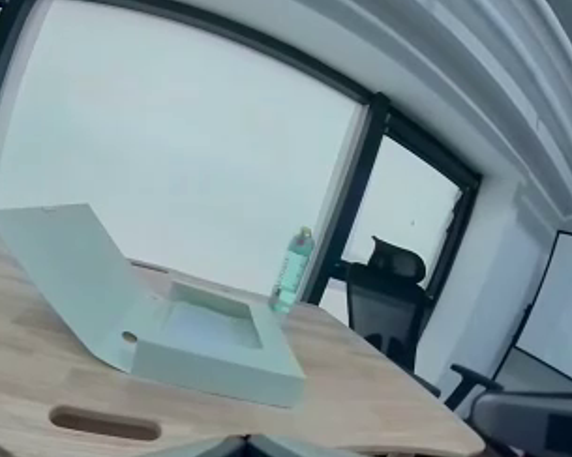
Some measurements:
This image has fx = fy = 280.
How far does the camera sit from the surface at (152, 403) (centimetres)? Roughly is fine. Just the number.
26
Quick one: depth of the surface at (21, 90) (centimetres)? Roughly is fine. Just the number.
85
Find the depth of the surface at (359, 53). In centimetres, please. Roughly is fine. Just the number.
112
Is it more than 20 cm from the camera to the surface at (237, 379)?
Yes
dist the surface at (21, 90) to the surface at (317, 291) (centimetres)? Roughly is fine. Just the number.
162
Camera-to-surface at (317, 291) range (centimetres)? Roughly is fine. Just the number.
137
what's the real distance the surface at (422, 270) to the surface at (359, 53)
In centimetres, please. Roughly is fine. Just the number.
99
